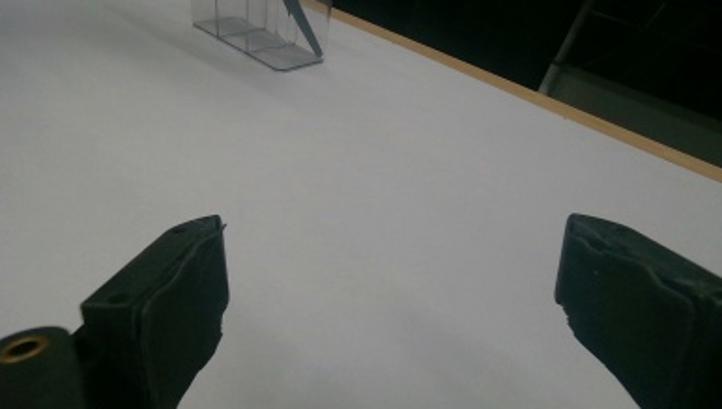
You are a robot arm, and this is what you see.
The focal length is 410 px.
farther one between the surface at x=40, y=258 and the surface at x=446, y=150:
the surface at x=446, y=150
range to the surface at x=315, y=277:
0.185m
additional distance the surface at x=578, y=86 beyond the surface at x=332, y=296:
1.355m
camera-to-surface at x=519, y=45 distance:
1.542m
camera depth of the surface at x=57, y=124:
0.233m
